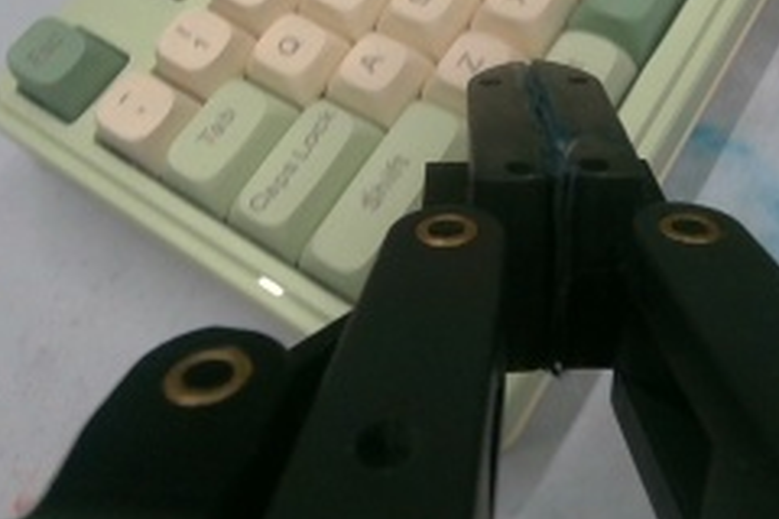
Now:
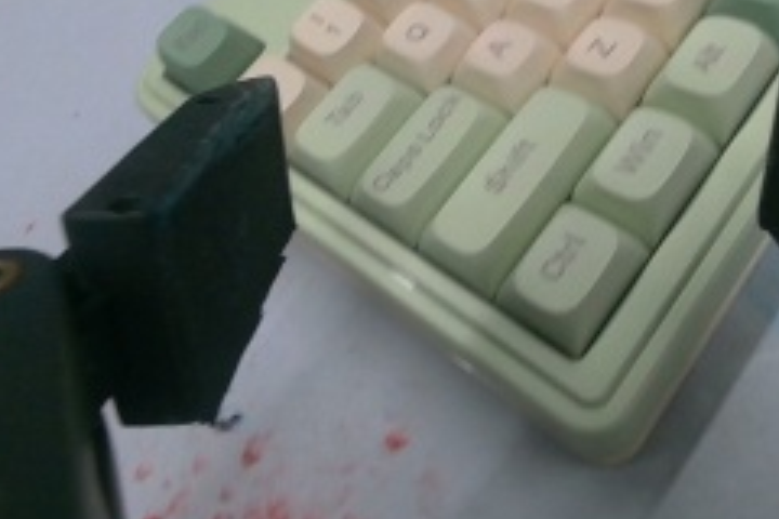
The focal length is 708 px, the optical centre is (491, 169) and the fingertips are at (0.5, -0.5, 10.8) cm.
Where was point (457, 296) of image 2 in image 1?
[331, 307]
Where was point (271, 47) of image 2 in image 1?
[135, 59]
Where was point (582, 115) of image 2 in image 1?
[453, 129]
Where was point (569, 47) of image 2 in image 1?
[439, 61]
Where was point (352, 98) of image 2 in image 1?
[225, 115]
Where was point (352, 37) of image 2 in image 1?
[221, 51]
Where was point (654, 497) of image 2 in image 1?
[531, 484]
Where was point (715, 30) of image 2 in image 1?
[575, 45]
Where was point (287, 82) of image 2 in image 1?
[155, 97]
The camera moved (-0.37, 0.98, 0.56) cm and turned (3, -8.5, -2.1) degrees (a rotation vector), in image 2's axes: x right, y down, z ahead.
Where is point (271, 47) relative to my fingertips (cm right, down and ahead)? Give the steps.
Same point in image 1: (135, 59)
Lens distortion: small
Corrected for the turn = (135, 59) rotated by (-3, 8.5, 2.1) degrees = (263, 92)
Parallax in y = 92 - 47 = 45 px
Pixels from centre = 92 - 169 = -77 px
Depth = (focal length × move down - pixels from centre × move ahead) / parallax = (708 × 0.98 - (-77) × 0.56) / 45 = (693.84 - (-43.12)) / 45 = 736.96 / 45 = 16.4 cm
Right of the camera = (x - centre x) × depth / focal length = (271 - 491) × 16.4 / 708 = -5.1 cm
Down from the camera = (y - centre y) × depth / focal length = (47 - 169) × 16.4 / 708 = -2.8 cm
From the fingertips = (right, down, depth) - fingertips = (-5.1, -2.8, 16.4) - (0.5, -0.5, 10.8) = (-5.6, -2.3, 5.6) cm
Between the fingers? no
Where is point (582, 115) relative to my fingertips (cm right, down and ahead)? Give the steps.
Same point in image 1: (453, 129)
Lens distortion: small
Corrected for the turn = (453, 129) rotated by (-3, 8.5, 2.1) degrees = (559, 167)
Parallax in y = 167 - 115 = 52 px
Pixels from centre = 167 - 169 = -2 px
Depth = (focal length × move down - pixels from centre × move ahead) / parallax = (708 × 0.98 - (-2) × 0.56) / 52 = (693.84 - (-1.12)) / 52 = 694.96 / 52 = 13.4 cm
Right of the camera = (x - centre x) × depth / focal length = (582 - 491) × 13.4 / 708 = 1.7 cm
Down from the camera = (y - centre y) × depth / focal length = (115 - 169) × 13.4 / 708 = -1.0 cm
From the fingertips = (right, down, depth) - fingertips = (1.7, -1.0, 13.4) - (0.5, -0.5, 10.8) = (1.2, -0.5, 2.6) cm
Between the fingers? no
